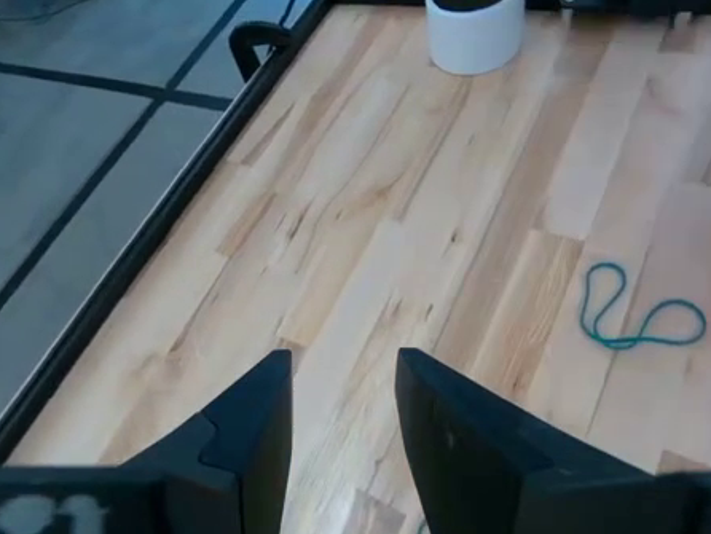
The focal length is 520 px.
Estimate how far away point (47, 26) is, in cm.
306.6
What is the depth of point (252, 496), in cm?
6.2
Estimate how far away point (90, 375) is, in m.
0.513
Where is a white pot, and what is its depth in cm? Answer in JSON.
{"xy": [474, 37], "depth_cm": 53.2}
